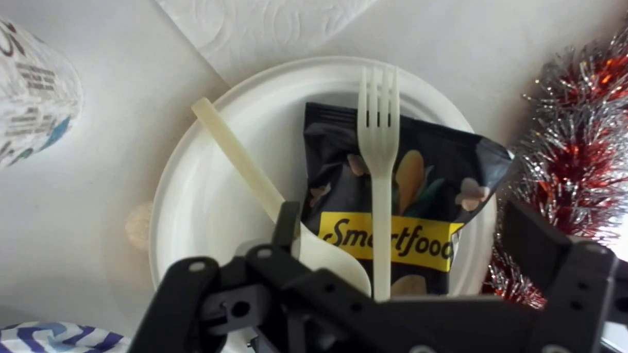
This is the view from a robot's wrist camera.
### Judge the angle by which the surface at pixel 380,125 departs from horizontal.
about 29°

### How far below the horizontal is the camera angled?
about 73°

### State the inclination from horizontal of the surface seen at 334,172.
about 32°

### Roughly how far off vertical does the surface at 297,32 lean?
about 89°

